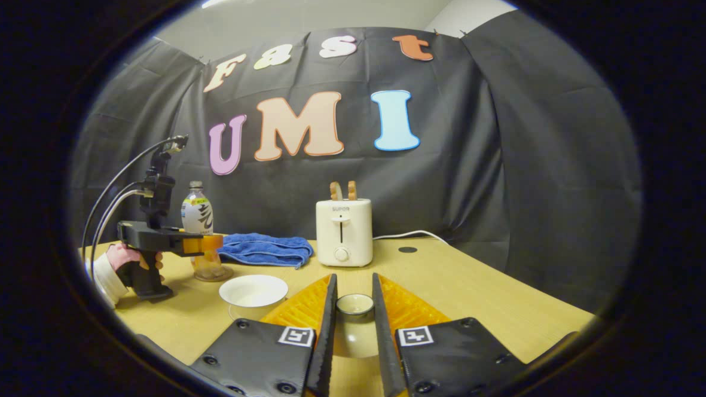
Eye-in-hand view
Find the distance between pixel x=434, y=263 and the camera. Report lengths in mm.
Approx. 407 millimetres
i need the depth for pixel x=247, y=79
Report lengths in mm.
Approx. 742 millimetres
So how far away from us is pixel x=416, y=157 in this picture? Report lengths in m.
Approx. 0.661 metres
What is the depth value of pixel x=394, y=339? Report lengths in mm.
Approx. 63 millimetres
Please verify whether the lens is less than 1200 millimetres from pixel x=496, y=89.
Yes
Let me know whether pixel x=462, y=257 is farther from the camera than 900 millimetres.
No
